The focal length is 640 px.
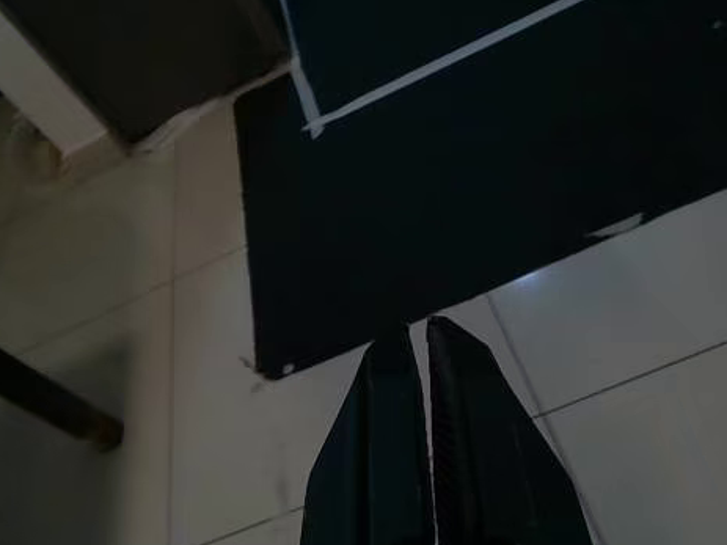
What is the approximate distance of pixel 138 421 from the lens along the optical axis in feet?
3.476

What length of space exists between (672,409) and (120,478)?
798mm

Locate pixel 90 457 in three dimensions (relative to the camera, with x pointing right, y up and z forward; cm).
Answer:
(-45.2, -30.6, 105.5)

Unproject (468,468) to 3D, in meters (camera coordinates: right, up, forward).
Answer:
(0.012, -0.023, 0.075)

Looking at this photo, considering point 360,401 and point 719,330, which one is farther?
point 719,330

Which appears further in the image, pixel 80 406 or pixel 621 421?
pixel 80 406

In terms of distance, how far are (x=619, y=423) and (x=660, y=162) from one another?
417mm

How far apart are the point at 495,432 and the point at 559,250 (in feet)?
2.936

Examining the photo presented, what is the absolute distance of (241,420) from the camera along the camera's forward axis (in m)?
0.975

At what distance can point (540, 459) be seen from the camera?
0.078 metres

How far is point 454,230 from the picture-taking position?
1.032 meters

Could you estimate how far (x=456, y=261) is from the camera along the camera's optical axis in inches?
39.08

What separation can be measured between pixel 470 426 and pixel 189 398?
1029 mm

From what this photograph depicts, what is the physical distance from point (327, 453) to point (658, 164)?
39.01 inches

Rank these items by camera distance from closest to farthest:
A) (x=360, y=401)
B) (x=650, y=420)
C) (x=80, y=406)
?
(x=360, y=401) → (x=650, y=420) → (x=80, y=406)

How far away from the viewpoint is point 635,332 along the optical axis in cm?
81.6

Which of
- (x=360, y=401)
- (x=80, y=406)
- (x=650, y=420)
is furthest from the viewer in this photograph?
(x=80, y=406)

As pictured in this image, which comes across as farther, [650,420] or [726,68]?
[726,68]

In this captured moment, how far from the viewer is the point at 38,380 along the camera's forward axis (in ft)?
3.076

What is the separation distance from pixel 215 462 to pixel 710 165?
0.834m

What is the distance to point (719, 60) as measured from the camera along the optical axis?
1.023 meters

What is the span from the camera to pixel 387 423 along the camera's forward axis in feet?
0.267

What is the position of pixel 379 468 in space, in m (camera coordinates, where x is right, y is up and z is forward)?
(0.002, -0.023, 0.075)
